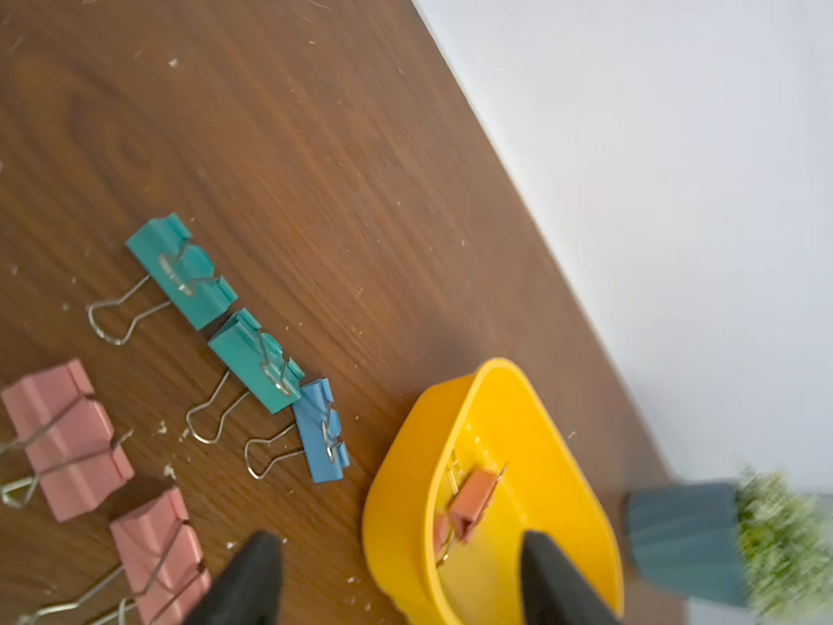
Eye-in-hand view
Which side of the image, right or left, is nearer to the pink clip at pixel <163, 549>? Left.
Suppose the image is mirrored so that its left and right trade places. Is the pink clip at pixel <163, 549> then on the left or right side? Right.
